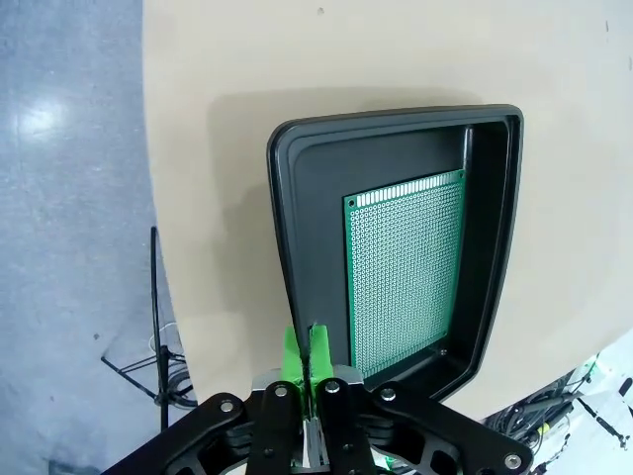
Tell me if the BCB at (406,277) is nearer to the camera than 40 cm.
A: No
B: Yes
B

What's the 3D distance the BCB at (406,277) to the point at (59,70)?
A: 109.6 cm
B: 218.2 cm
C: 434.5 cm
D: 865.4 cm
A

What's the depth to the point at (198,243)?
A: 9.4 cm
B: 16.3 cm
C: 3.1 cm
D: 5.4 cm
B

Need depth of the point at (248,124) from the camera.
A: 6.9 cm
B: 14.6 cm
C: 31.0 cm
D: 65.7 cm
B

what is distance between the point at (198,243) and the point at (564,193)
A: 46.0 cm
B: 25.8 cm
B

